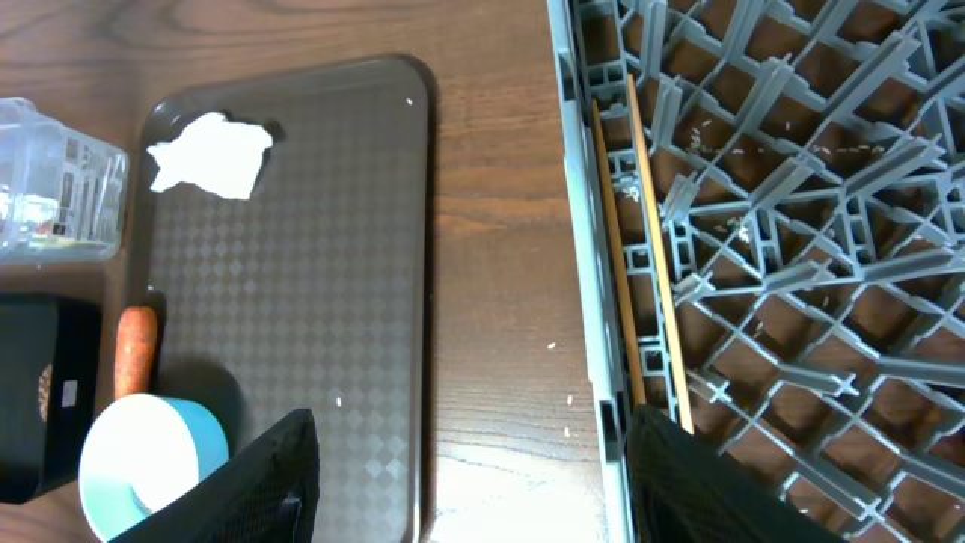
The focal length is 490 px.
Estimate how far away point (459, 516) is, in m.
0.35
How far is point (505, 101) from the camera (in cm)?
38.4
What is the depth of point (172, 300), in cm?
45.0
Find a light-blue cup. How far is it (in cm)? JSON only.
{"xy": [156, 445], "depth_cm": 41.5}
